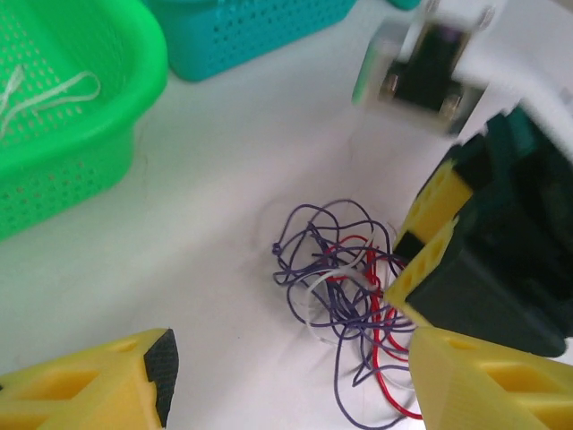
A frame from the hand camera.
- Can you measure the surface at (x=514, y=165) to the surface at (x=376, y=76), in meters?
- 0.057 m
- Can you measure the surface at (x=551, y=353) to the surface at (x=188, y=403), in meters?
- 0.174 m
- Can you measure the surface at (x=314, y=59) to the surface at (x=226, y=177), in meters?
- 0.159 m
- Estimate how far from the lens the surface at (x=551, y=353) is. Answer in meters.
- 0.125 m
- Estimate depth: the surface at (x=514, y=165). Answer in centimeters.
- 12.1 cm
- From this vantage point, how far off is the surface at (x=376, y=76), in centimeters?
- 11.3 cm
